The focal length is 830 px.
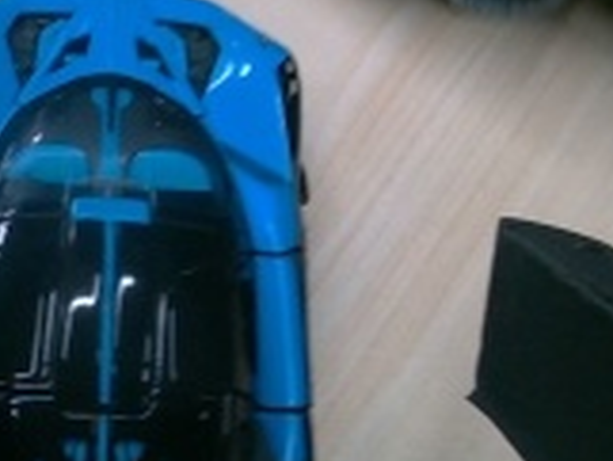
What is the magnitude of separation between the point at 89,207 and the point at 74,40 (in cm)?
3.5

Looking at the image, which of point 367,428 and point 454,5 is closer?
point 367,428

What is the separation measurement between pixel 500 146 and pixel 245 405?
0.092 meters

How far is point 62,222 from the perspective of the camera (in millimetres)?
119

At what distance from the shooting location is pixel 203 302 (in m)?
0.120

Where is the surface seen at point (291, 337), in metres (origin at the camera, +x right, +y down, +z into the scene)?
(-0.003, 0.016, 0.127)

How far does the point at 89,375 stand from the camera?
0.108 meters

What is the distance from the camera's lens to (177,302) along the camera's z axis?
117 mm

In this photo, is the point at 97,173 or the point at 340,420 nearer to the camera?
the point at 97,173

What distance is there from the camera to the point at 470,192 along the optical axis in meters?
0.178

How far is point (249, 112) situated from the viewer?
14.1 cm

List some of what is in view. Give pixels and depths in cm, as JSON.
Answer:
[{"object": "car", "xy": [108, 318], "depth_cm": 11.2}]

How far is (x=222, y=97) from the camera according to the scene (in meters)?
0.142

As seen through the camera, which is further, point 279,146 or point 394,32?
point 394,32

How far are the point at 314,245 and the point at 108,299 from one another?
5.7 centimetres

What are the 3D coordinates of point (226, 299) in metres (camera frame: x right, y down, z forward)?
(-0.012, 0.010, 0.123)

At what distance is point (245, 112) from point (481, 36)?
0.077m

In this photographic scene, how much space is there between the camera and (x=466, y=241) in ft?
0.565
